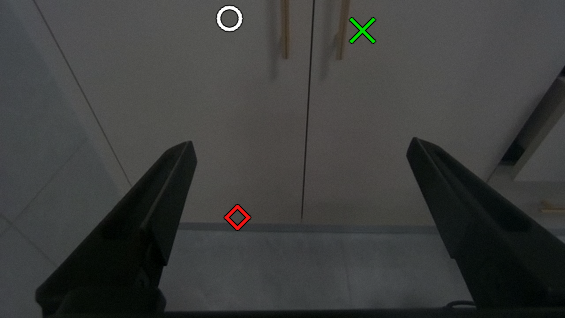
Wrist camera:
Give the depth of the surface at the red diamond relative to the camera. 740 millimeters.
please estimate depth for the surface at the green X 432 millimeters.
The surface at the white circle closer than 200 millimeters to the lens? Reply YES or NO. NO.
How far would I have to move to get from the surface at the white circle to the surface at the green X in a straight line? 197 millimeters.
